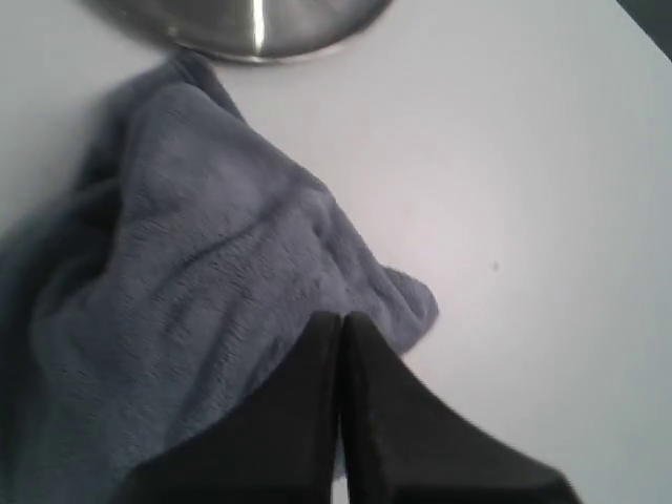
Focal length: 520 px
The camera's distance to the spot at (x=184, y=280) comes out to 21cm.
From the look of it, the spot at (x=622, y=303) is 45cm from the camera.
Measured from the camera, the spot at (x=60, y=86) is 32cm away.
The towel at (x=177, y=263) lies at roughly 22cm from the camera.
